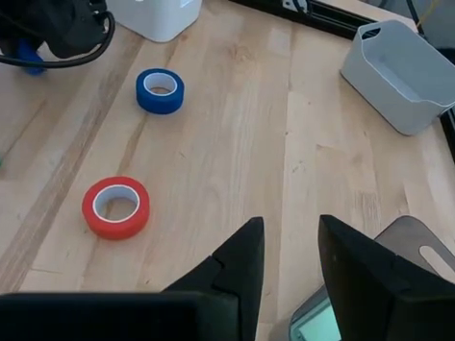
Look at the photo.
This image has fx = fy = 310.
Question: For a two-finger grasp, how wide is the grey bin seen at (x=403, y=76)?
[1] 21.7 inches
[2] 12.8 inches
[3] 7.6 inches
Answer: 3

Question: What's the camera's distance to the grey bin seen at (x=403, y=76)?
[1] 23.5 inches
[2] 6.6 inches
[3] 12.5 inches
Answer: 1

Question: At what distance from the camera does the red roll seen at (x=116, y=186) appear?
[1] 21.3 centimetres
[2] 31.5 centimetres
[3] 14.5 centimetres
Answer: 2

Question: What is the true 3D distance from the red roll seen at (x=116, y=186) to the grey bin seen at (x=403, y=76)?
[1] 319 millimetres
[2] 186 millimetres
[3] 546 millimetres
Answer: 3

